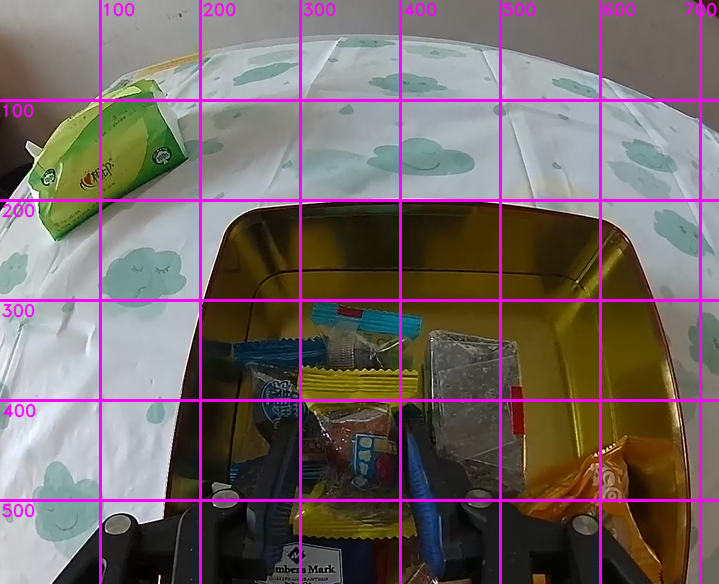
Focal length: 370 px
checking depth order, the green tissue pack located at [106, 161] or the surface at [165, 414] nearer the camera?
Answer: the surface at [165, 414]
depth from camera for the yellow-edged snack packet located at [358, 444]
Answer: 10.5 centimetres
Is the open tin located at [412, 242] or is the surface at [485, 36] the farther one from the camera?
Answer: the surface at [485, 36]
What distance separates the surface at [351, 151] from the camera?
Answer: 24.0 centimetres
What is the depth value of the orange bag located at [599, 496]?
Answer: 8.9 centimetres
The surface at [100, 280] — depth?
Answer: 20.0 centimetres
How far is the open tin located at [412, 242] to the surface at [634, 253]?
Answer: 10.1 centimetres
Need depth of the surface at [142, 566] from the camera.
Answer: 4.9 centimetres
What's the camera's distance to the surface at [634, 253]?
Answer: 12.5 centimetres
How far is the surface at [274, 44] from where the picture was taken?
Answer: 39.0 centimetres
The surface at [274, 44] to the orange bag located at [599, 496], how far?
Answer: 52.9 centimetres
